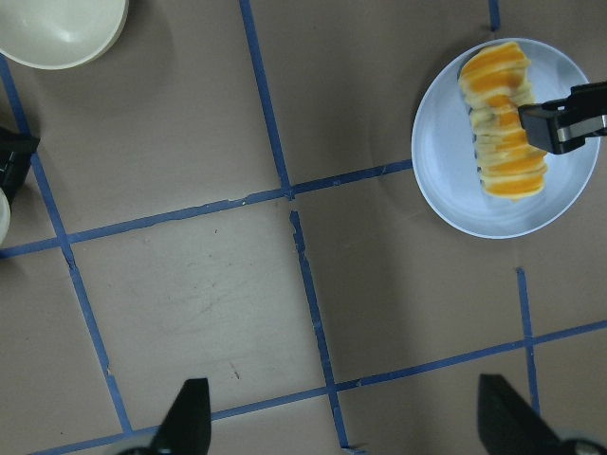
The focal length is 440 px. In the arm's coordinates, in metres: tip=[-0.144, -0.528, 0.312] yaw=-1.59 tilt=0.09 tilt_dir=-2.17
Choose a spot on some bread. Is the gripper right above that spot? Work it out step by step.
Bread: pixel (503, 124)
Spot straight below the gripper: (297, 234)
Offset right in the picture: about 0.199 m
Offset up in the picture: about 0.110 m
Picture right, in the arm's axes = (cos(yaw), sin(yaw)) = (cos(-1.59), sin(-1.59)) = (-0.019, -1.000)
Picture up, in the arm's axes = (-sin(yaw), cos(yaw)) = (1.000, -0.019)
Move = offset right * picture right + offset up * picture up = 0.199 * (-0.019, -1.000) + 0.110 * (1.000, -0.019) = (0.106, -0.201) m
New position = tip + move = (-0.144, -0.528) + (0.106, -0.201) = (-0.038, -0.729) m
Length of the move = sqrt(0.106^2 + (-0.201)^2) = 0.227 m
Lined up (within 0.02 m)? 0.227 >= 0.02, so no
